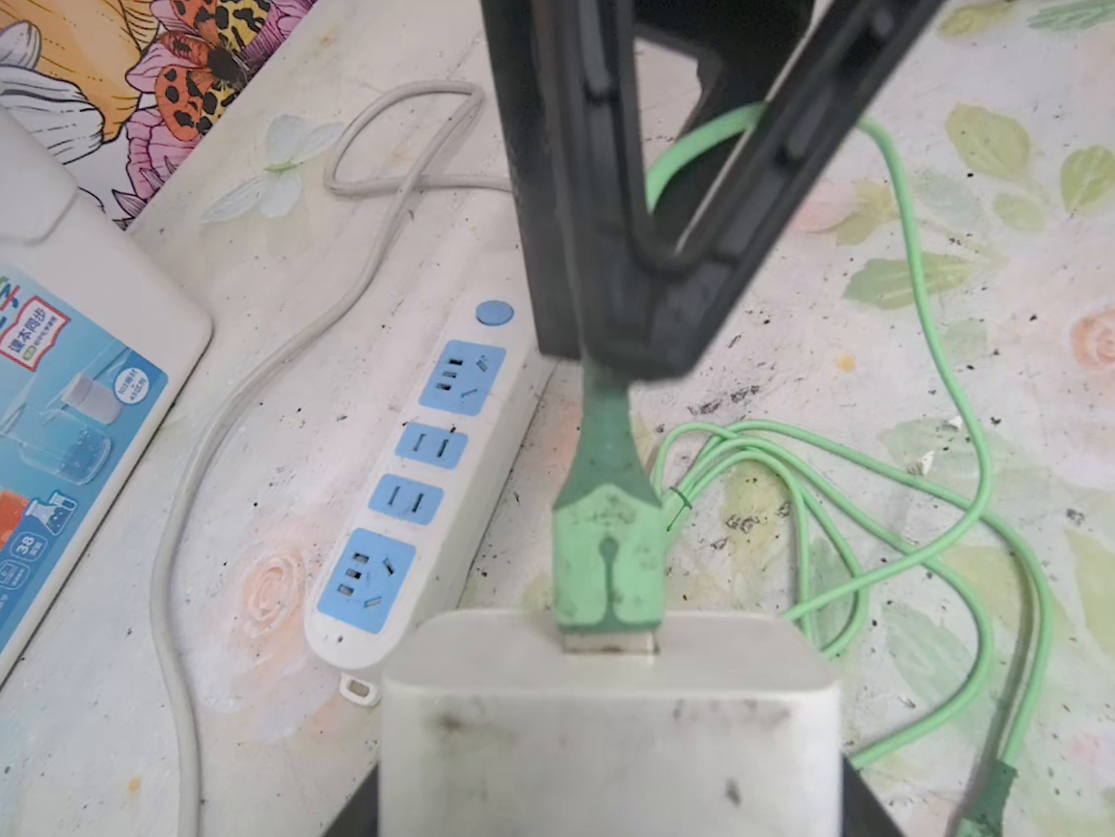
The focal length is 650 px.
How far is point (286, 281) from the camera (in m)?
0.416
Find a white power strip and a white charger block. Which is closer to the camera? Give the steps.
White power strip: at (407, 545), depth ≈ 26.1 cm
White charger block: at (612, 798), depth ≈ 6.8 cm
Depths: 6.8 < 26.1
Closer: white charger block
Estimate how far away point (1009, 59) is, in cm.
32.8
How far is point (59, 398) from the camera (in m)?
0.322
